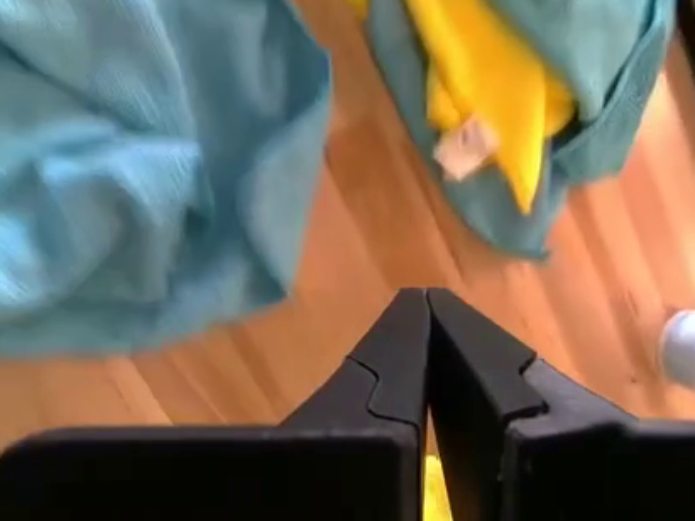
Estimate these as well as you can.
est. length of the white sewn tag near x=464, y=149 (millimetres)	33
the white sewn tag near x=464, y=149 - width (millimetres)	23
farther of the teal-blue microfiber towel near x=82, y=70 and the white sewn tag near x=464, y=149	white sewn tag
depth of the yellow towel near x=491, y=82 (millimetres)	287
